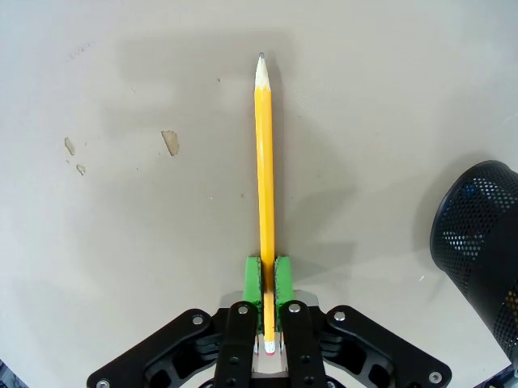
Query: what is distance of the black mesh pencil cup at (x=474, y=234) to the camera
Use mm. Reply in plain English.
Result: The black mesh pencil cup at (x=474, y=234) is at a depth of 116 mm.
